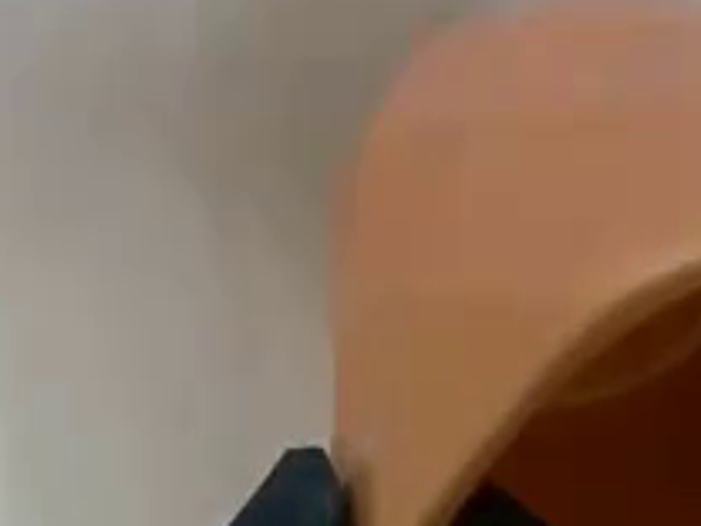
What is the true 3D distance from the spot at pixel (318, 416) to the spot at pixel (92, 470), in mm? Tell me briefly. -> 46 millimeters or so.
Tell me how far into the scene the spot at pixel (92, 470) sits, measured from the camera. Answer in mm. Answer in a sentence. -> It's 213 millimeters away.
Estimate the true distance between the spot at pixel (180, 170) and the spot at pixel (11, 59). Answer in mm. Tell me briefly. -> Roughly 36 millimeters.
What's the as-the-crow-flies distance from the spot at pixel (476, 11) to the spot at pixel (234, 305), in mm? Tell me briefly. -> Approximately 69 millimeters.
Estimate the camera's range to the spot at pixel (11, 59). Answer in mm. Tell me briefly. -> 191 millimeters.
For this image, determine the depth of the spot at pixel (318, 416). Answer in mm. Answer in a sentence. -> That's 214 millimeters.
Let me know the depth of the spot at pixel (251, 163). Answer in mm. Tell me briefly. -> Depth: 200 millimeters.
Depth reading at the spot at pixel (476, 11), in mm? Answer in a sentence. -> The depth is 196 millimeters.
